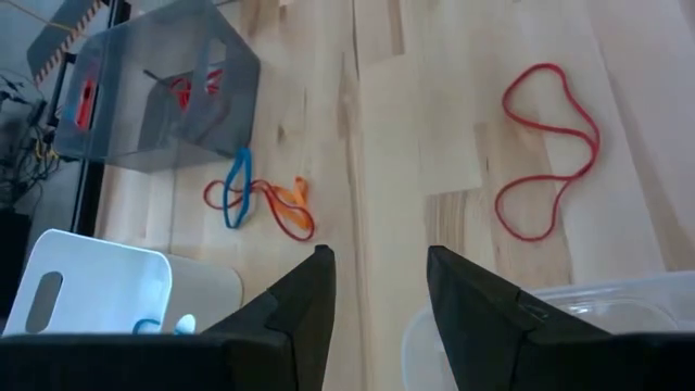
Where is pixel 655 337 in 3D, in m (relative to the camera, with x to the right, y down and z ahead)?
(0.031, 0.014, 0.036)

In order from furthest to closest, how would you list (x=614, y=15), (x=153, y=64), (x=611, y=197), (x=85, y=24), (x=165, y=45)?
(x=85, y=24) > (x=153, y=64) > (x=165, y=45) > (x=614, y=15) > (x=611, y=197)

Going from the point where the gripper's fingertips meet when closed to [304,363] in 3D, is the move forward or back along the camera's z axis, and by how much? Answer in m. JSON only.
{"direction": "back", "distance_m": 0.043}

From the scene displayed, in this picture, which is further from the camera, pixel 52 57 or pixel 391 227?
pixel 52 57

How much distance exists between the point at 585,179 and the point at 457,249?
0.298 ft

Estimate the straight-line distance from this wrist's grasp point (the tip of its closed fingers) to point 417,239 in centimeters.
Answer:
15.2

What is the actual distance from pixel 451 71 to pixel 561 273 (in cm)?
16.7

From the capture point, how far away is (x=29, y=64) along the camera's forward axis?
2.785m

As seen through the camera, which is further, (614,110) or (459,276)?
(614,110)

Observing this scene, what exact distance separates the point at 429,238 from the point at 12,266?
2772 millimetres

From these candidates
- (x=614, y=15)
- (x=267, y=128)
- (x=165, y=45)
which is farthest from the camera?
(x=165, y=45)

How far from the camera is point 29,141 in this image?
8.044 ft

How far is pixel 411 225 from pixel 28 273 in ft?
1.145

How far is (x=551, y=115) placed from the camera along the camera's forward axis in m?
0.237

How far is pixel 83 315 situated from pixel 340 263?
28.2 centimetres

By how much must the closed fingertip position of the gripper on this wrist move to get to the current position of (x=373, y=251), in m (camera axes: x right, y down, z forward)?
(0.007, 0.021, 0.159)

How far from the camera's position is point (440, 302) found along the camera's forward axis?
0.093m

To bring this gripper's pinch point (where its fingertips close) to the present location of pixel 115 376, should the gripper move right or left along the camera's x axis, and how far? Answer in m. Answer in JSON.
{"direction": "left", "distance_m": 0.035}

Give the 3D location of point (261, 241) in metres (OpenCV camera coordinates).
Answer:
(-0.080, 0.038, 0.316)

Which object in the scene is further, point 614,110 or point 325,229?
point 325,229

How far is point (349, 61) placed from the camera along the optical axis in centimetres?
32.3

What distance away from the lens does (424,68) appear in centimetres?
28.8

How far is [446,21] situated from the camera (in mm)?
289

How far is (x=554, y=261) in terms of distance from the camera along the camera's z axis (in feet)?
0.712

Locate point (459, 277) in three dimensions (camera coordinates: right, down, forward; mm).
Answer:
(25, 18, 82)

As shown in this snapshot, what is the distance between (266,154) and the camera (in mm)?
338

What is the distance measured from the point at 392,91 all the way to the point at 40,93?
332.4cm
